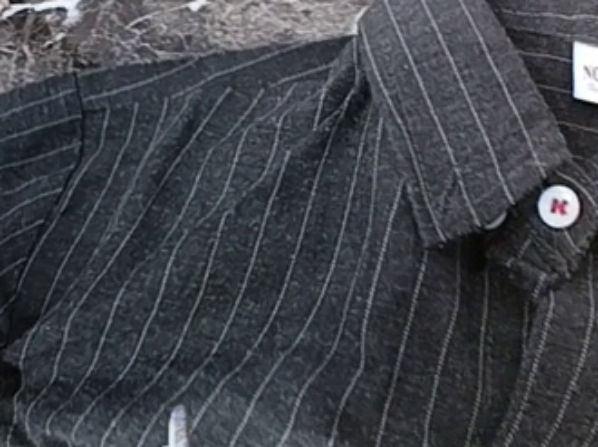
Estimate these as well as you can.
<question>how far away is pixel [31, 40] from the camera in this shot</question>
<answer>29.0 centimetres</answer>
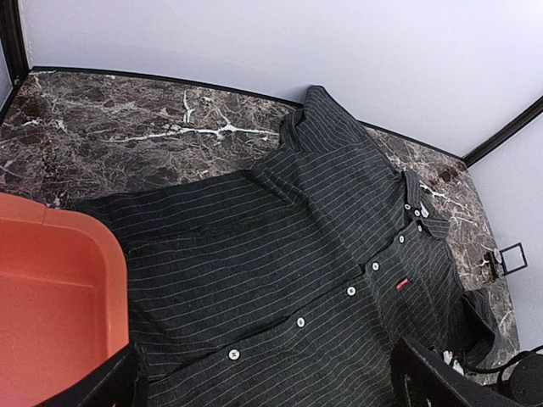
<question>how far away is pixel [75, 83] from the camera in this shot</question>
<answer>36.4 centimetres</answer>
